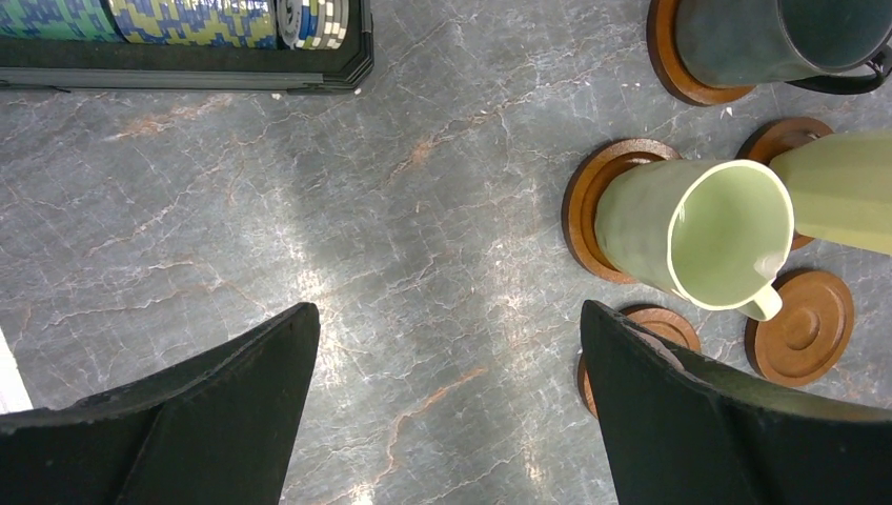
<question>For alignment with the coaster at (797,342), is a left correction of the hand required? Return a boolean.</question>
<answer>False</answer>
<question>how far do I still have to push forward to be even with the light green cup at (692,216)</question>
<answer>To be level with the light green cup at (692,216), the gripper must still advance 14.8 centimeters.</answer>
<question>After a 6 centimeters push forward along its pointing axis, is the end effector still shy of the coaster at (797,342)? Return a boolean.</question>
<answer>True</answer>
